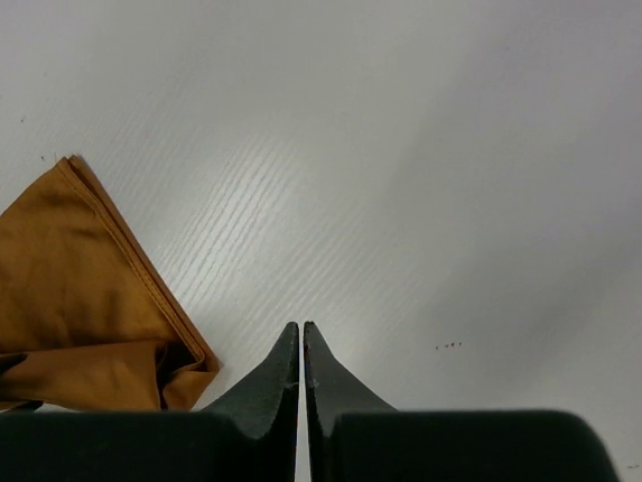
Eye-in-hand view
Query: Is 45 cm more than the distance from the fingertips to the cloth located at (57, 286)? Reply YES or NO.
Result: YES
